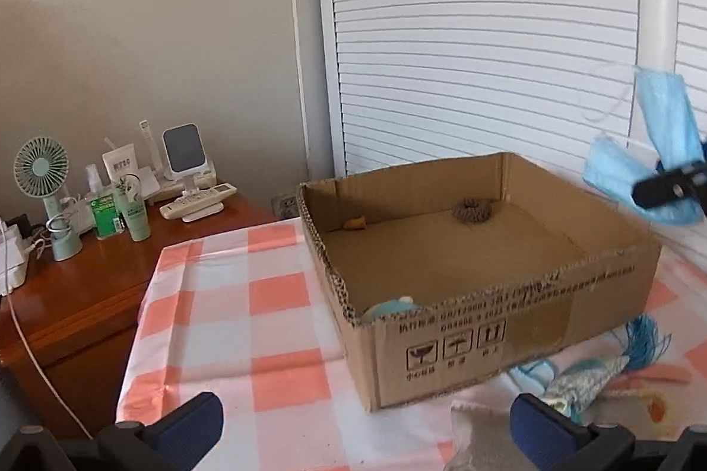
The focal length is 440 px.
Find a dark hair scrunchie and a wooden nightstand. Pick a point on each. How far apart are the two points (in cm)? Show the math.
Dark hair scrunchie: pixel (474, 210), depth ~ 46.5 cm
Wooden nightstand: pixel (93, 280), depth ~ 56.6 cm
Difference in the image plane ~ 52.6 cm
Depth difference = 56.6 - 46.5 = 10.1 cm
Total distance = sqrt(difference in the image plane**2 + depth difference**2) = sqrt(52.6**2 + 10.1**2) = 53.6 cm
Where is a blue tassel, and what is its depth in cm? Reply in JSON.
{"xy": [645, 339], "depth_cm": 31.4}
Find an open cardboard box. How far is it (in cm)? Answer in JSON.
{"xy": [497, 327], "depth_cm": 27.5}
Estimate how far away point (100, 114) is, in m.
0.732
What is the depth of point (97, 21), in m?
0.633
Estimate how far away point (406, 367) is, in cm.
26.9
